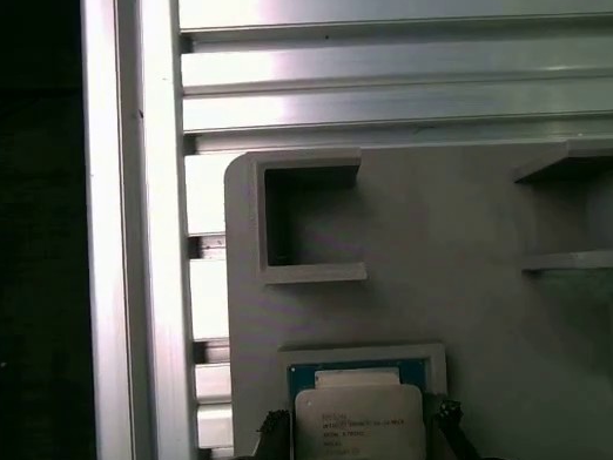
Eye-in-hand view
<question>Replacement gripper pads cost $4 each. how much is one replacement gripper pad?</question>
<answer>One replacement gripper pad costs $4.</answer>
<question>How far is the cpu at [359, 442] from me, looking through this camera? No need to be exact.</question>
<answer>From the viewpoint of this photo, the cpu at [359, 442] is 0.15 m away.</answer>
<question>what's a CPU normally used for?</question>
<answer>Running a computer's programs</answer>
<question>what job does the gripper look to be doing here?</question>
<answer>Picking or placing a CPU</answer>
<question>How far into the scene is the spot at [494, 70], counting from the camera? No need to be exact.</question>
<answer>Looking through the camera, the spot at [494, 70] is about 0.18 m away.</answer>
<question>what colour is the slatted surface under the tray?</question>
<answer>The slatted surface is silver.</answer>
